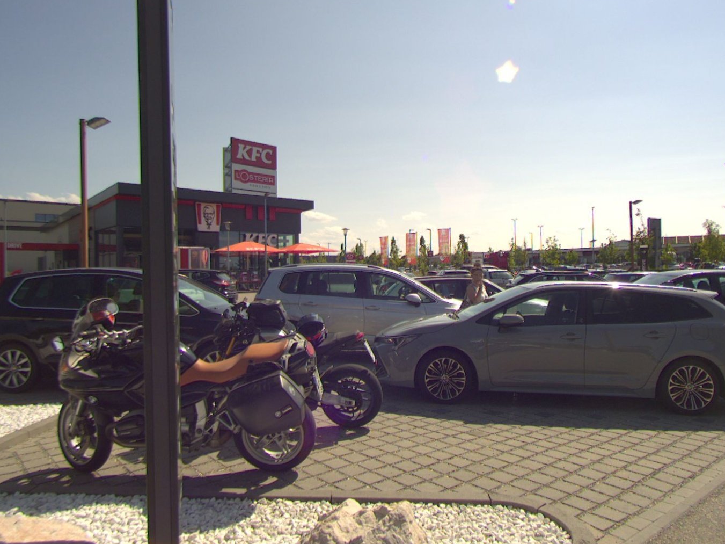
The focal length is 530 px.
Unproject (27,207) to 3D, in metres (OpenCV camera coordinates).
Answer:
(-39.75, -7.32, 62.45)

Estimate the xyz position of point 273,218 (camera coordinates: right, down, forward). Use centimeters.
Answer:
(-692, -396, 4124)

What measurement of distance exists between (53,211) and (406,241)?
44196 mm

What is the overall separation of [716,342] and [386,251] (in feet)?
236

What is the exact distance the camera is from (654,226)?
5070cm

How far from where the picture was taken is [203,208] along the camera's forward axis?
37.5 meters

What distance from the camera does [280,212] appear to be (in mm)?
41881

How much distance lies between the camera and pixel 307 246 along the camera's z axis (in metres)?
37.5

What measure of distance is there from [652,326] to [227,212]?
117 feet

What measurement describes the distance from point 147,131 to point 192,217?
3672 cm

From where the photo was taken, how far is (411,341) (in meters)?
6.38

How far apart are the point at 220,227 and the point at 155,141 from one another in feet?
123

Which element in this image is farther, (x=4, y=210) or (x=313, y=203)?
(x=4, y=210)

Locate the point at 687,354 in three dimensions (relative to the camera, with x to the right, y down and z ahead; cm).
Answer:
(362, 88, 601)

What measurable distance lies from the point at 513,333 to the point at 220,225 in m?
34.7

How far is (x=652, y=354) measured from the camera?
6015 millimetres

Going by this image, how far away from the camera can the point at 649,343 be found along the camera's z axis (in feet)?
19.8

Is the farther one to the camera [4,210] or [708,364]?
[4,210]

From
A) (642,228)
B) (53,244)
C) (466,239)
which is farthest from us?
(466,239)

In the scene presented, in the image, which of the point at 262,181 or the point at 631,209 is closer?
the point at 631,209

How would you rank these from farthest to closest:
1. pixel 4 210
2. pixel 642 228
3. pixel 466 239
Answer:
1. pixel 466 239
2. pixel 4 210
3. pixel 642 228

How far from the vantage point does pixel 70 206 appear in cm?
6557

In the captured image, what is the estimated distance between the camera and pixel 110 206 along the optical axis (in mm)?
34393
